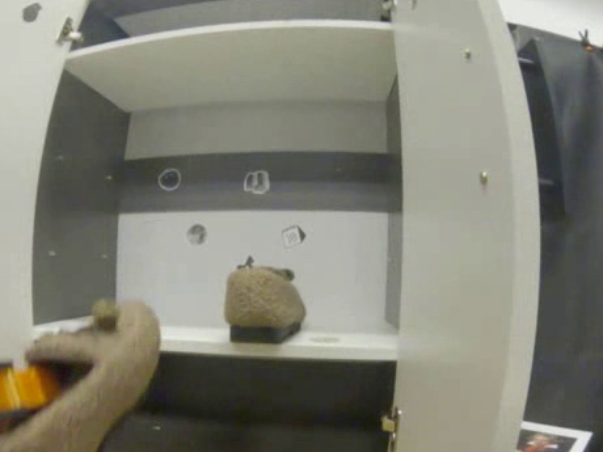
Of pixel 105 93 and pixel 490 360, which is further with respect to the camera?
pixel 105 93

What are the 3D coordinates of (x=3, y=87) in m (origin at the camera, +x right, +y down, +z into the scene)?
(-0.350, -0.219, 0.390)

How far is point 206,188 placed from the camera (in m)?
0.738

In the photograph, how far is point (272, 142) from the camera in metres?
0.741

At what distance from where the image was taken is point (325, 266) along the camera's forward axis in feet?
2.290

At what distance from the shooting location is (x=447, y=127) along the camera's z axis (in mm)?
288

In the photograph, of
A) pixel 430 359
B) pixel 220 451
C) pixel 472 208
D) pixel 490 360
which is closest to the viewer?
pixel 490 360

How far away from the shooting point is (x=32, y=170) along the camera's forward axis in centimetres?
46.8

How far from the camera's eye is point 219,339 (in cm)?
42.7

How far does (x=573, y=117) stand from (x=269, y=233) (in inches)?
37.13

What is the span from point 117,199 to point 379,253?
48.6 centimetres

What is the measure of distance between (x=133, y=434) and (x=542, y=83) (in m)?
0.665

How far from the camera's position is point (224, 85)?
2.221 feet

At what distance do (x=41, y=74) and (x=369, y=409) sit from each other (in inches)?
30.33

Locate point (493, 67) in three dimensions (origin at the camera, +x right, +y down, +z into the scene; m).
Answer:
(0.102, -0.104, 0.198)

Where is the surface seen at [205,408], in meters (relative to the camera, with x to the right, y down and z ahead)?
(-0.168, 0.349, 0.644)

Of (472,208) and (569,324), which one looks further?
(569,324)

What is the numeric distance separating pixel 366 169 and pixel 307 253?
0.635 ft

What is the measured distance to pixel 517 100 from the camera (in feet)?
0.621

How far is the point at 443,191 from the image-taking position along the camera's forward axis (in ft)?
0.978

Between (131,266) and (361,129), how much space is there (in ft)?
1.636

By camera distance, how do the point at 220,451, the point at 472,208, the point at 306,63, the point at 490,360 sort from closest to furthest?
1. the point at 490,360
2. the point at 472,208
3. the point at 220,451
4. the point at 306,63

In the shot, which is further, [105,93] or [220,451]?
[105,93]
